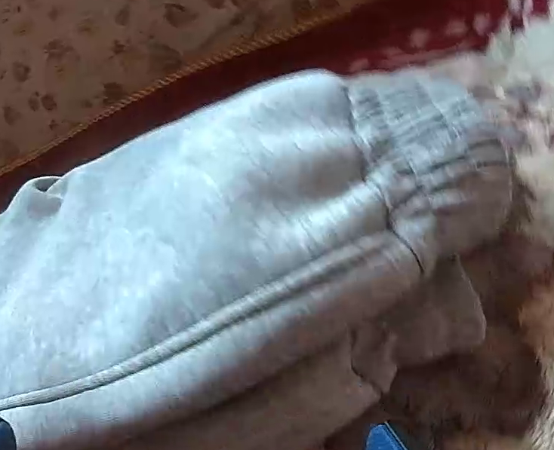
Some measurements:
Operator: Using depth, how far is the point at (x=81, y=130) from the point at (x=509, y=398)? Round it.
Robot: 51 cm
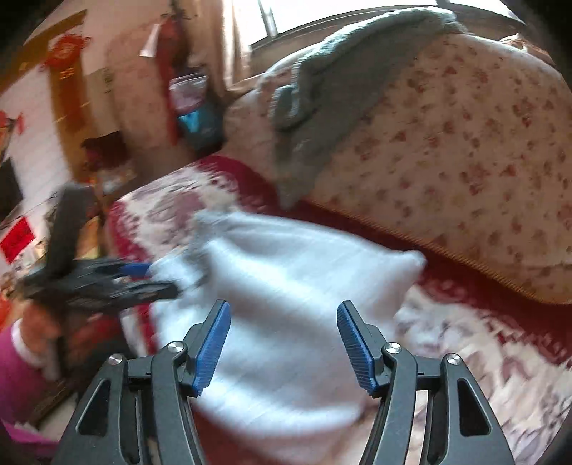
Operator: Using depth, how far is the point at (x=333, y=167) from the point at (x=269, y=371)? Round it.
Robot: 49 cm
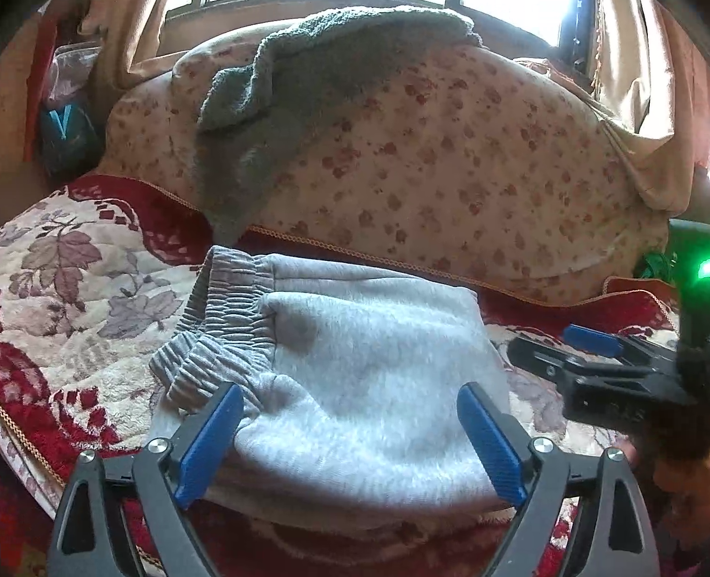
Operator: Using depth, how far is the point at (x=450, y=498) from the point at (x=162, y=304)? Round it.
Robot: 40 cm
